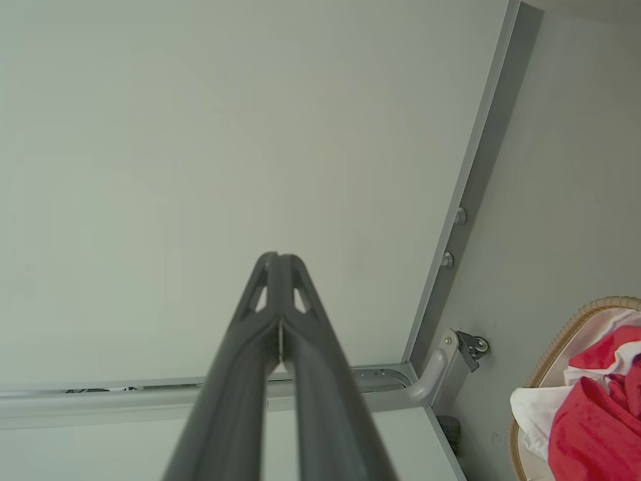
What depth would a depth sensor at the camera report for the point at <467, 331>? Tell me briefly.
The point at <467, 331> has a depth from the camera of 0.850 m.
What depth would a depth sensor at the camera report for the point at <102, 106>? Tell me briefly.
The point at <102, 106> has a depth from the camera of 0.522 m.
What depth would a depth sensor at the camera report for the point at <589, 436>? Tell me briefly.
The point at <589, 436> has a depth from the camera of 0.407 m.
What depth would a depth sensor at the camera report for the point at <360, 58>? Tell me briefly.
The point at <360, 58> has a depth from the camera of 0.584 m.
